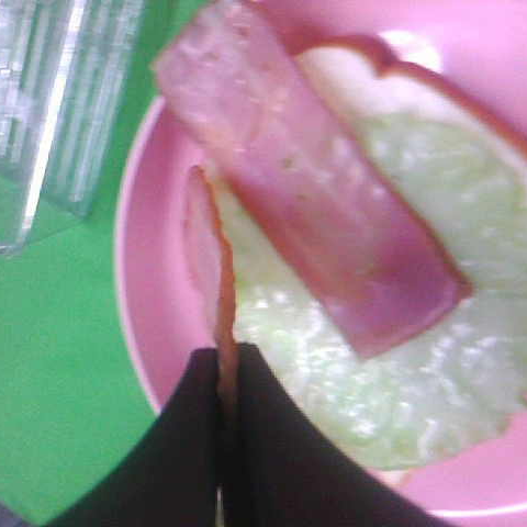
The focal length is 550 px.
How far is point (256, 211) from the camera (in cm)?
18.2
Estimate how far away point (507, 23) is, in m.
0.159
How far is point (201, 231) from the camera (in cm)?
19.8
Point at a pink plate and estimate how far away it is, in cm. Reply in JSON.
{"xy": [499, 48], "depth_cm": 16.2}
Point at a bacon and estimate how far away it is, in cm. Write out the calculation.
Position in the image: (384, 279)
Edges: (187, 26), (423, 329)
Size in pixels = sqrt((423 - 187)^2 + (329 - 26)^2) = 384 px
Physical size: about 11.9 cm
Distance = focal length * physical size / size in pixels = 550 * 11.9 / 384 = 17.0 cm
